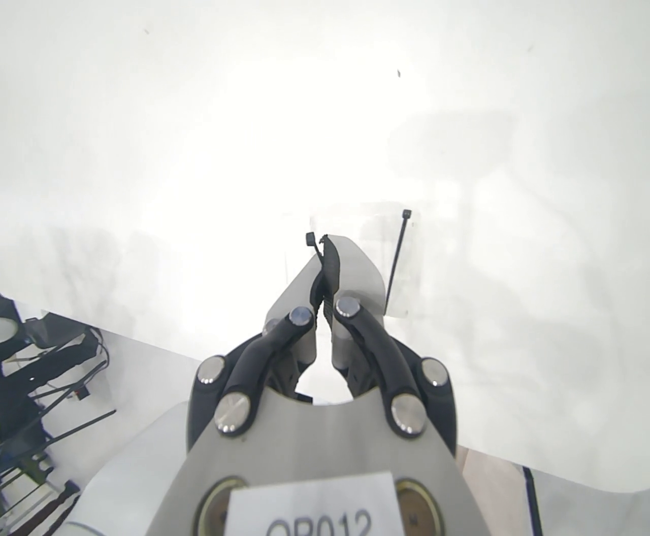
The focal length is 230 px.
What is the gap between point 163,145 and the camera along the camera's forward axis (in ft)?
0.792

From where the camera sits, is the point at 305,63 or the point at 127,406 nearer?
the point at 305,63

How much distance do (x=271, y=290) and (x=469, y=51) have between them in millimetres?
245

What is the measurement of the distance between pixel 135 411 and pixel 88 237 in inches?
84.73

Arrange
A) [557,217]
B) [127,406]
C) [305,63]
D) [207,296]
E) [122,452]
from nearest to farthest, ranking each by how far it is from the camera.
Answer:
1. [557,217]
2. [305,63]
3. [207,296]
4. [122,452]
5. [127,406]

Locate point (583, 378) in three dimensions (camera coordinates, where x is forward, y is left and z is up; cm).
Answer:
(15.8, -17.0, -8.9)

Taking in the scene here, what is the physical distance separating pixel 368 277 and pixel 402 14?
0.175 meters

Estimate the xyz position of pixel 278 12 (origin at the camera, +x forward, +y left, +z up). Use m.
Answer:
(0.173, 0.047, 0.183)

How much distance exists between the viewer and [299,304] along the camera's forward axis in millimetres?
91

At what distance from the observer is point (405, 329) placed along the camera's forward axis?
194mm

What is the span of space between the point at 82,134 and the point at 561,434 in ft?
1.856

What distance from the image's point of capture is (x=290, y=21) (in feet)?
0.564

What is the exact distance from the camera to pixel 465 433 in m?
0.193

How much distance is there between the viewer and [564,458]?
17.1cm

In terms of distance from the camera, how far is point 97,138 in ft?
0.879

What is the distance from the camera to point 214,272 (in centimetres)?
26.2

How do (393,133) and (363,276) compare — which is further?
(393,133)
